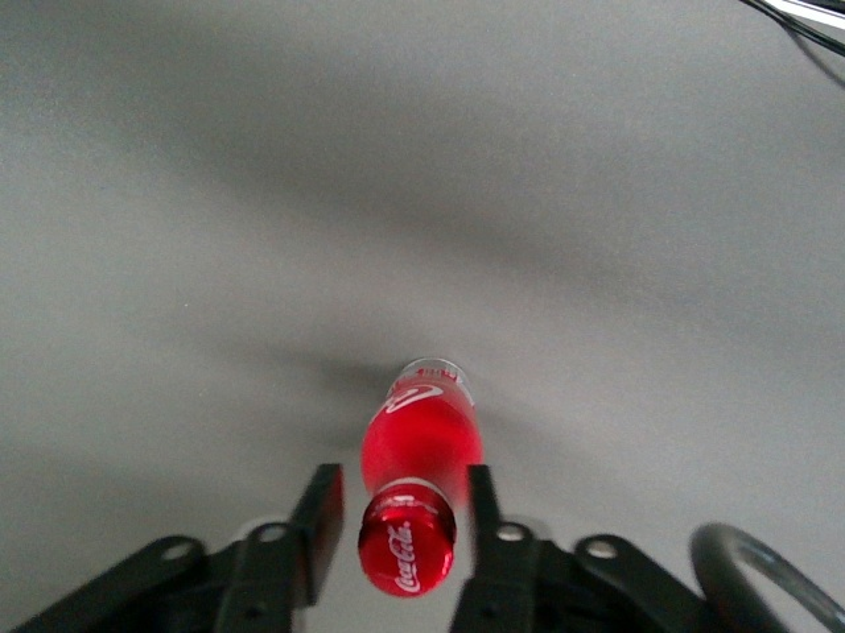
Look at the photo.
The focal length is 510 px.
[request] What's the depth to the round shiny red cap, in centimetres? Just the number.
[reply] 13.0
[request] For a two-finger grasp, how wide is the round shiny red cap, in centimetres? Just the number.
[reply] 2.5
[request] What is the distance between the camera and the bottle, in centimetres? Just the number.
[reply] 18.0
